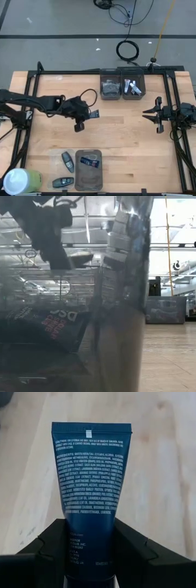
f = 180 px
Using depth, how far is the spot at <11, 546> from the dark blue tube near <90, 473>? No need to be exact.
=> The segment joining the spot at <11, 546> and the dark blue tube near <90, 473> has a length of 18 cm.
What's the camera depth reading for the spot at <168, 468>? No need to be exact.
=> The distance from the camera to the spot at <168, 468> is 30 cm.
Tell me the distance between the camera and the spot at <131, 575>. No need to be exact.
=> The spot at <131, 575> has a depth from the camera of 7 cm.
